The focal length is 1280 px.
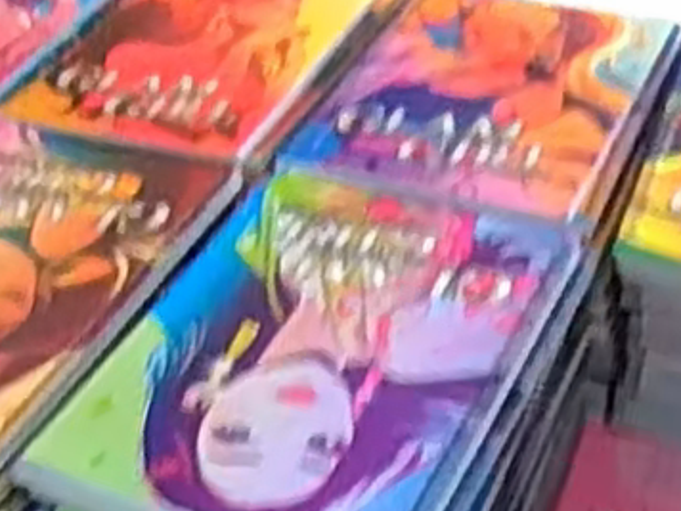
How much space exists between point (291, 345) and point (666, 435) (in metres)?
0.204

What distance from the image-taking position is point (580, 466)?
1.970ft

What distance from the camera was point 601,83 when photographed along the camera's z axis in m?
0.648

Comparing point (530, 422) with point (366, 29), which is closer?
point (530, 422)

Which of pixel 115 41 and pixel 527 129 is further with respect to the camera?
pixel 115 41

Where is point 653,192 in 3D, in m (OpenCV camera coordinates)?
(0.138, -0.028, 0.570)

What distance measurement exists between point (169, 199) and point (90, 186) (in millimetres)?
42

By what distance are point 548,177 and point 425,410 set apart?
0.156m

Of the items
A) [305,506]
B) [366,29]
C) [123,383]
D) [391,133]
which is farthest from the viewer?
[366,29]

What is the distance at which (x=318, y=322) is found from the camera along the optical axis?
1.700ft

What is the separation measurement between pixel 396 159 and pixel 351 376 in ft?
0.491

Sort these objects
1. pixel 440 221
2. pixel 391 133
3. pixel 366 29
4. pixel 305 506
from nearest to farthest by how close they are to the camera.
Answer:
1. pixel 305 506
2. pixel 440 221
3. pixel 391 133
4. pixel 366 29

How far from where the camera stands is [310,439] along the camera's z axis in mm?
468

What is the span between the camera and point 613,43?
0.680 m

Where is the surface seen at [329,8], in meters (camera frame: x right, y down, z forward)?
(-0.006, -0.143, 0.735)

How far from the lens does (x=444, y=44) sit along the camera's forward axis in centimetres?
68.7

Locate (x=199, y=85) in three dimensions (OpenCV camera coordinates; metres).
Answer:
(-0.075, -0.091, 0.675)

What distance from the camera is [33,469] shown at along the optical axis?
47.0 centimetres

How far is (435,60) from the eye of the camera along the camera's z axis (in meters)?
0.676

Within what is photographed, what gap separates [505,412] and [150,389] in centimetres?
13.6

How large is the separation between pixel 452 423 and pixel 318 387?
5.4 centimetres

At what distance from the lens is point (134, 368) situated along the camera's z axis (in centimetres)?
50.3

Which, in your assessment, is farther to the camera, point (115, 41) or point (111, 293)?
point (115, 41)
